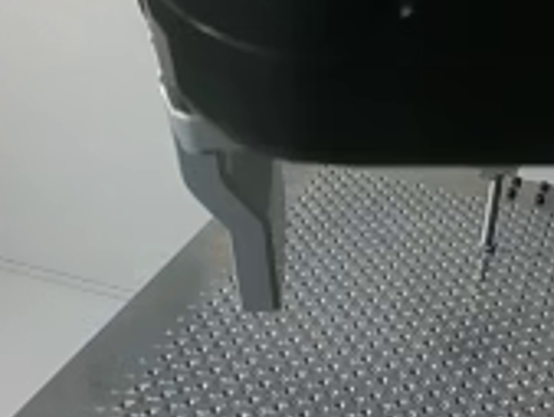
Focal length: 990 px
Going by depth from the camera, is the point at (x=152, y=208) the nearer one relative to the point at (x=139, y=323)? no
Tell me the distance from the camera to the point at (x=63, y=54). approx. 1776 millimeters
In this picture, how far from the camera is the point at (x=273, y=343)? approx. 776 millimeters
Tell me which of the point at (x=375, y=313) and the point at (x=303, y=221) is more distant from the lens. the point at (x=303, y=221)
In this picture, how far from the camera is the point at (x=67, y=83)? approx. 1805 millimeters
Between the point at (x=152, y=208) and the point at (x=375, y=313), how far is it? approx. 1094 millimeters
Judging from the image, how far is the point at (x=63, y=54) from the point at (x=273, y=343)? approx. 1126 millimeters
